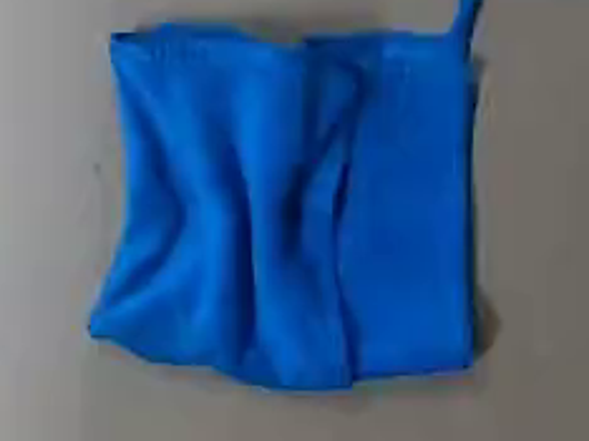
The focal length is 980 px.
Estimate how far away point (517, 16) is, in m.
0.39
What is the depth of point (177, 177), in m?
0.40
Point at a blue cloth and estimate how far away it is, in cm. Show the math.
Pixel: (295, 245)
Endpoints: (125, 140), (469, 156)
Size in pixels = √((469 − 125)² + (156 − 140)²) = 344 px
True size ≈ 14.2 cm
Depth = focal length × true size ÷ size in pixels = 980 × 14.2 ÷ 344 = 40.5 cm
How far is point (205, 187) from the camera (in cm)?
39.6
